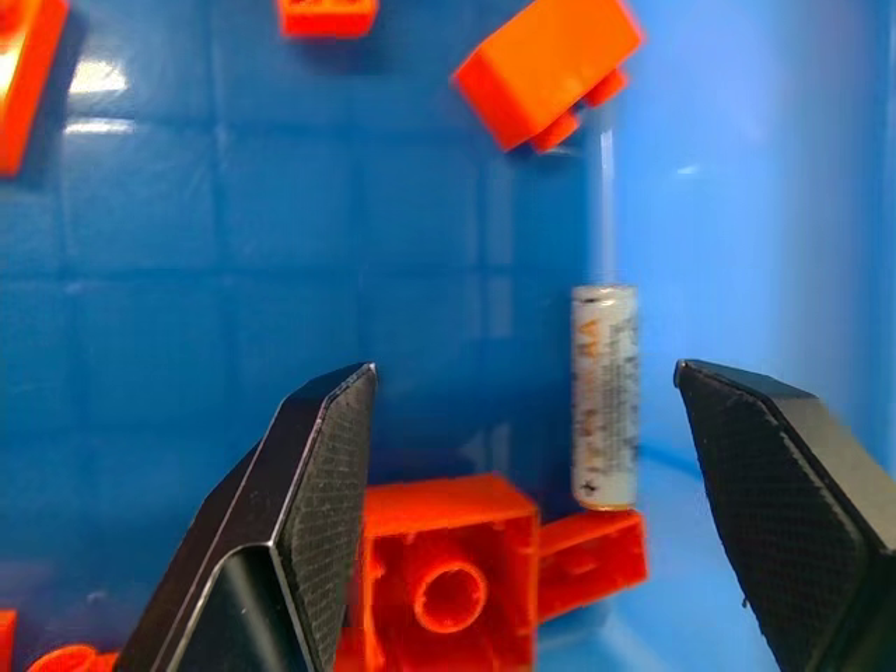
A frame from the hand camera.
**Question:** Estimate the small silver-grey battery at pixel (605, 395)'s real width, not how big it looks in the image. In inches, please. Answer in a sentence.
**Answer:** Measured across, the small silver-grey battery at pixel (605, 395) comes to 0.6 in.

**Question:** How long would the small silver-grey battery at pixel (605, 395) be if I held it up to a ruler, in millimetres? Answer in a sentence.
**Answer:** The estimate for the length of the small silver-grey battery at pixel (605, 395) is 48 mm.

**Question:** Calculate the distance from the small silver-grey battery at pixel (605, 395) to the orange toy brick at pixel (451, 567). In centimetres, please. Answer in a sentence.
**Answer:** A straight line from the small silver-grey battery at pixel (605, 395) to the orange toy brick at pixel (451, 567) would be 4.7 cm long.

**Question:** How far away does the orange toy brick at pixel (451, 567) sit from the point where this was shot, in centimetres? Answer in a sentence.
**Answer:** The camera sees the orange toy brick at pixel (451, 567) at a depth of 10.3 cm.

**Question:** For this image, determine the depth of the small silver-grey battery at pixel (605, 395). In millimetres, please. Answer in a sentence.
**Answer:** The camera is separated from the small silver-grey battery at pixel (605, 395) by 117 mm.

